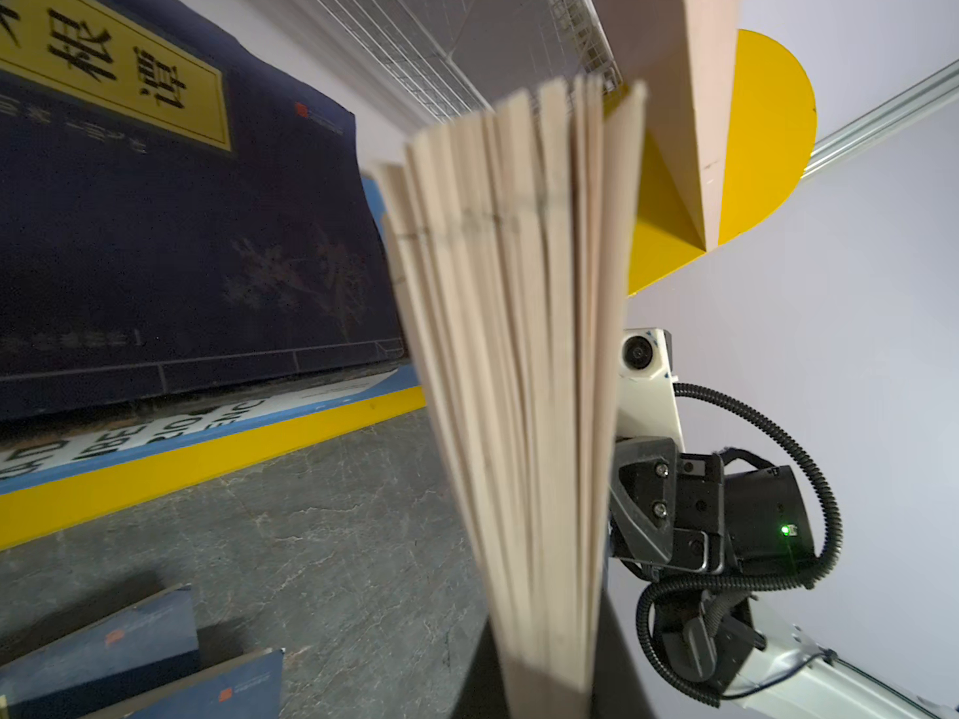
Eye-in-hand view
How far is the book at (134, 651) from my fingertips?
304 millimeters from the fingertips.
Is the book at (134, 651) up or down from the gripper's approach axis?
It's down in the gripper's frame.
